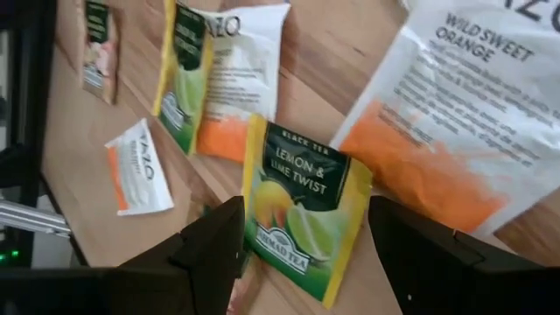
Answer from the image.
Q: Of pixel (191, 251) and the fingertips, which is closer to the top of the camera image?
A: the fingertips
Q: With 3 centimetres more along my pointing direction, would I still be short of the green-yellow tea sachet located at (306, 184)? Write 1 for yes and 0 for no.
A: 0
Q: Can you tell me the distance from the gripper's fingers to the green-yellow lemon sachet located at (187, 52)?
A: 119 millimetres
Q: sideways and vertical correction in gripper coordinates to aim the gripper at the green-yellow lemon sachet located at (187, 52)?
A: 68 millimetres left, 56 millimetres up
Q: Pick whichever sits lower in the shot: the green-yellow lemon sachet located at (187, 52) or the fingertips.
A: the fingertips
